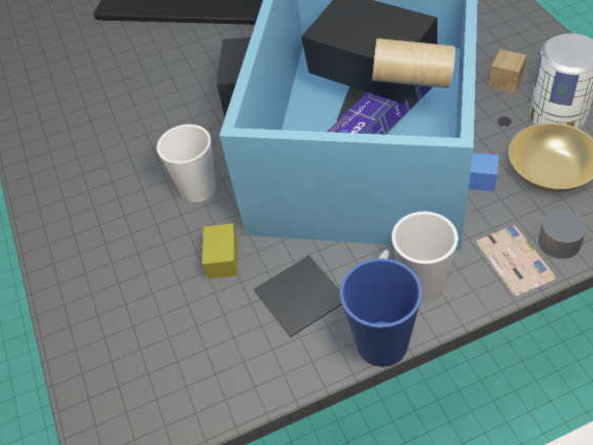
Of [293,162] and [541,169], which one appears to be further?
[541,169]

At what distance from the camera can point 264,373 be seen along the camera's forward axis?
77.2 centimetres

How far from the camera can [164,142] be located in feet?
2.951

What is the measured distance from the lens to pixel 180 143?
92.0 cm

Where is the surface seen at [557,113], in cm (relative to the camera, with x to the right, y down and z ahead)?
(33.0, -13.8, 91.2)

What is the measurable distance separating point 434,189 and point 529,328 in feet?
3.658

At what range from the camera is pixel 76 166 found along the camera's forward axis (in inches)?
39.40

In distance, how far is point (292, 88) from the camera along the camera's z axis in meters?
1.050

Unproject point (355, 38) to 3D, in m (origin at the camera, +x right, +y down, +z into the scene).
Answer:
(0.073, -0.230, 0.912)

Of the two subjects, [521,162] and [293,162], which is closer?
[293,162]

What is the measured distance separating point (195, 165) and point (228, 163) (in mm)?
94

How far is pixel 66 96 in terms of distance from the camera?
1.096 m

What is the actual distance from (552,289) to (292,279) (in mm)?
292

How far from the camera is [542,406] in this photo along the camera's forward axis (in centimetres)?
163.2

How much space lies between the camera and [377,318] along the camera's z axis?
0.787 meters

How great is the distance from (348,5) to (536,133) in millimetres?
293
